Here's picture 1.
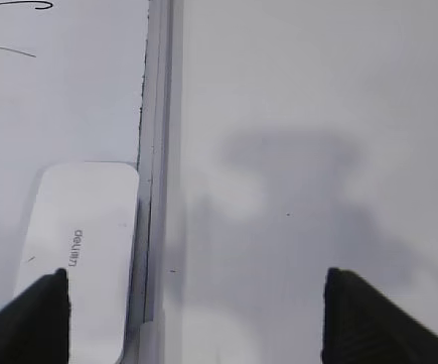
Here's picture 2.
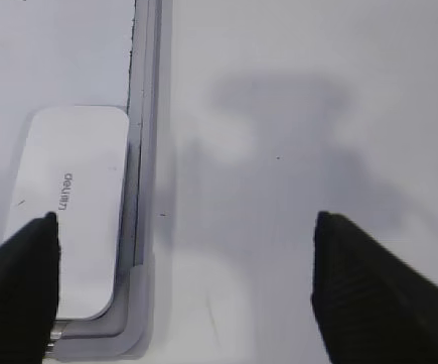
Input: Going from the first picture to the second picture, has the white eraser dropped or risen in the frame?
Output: risen
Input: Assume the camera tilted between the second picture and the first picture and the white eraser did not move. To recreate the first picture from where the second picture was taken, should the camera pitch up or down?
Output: up
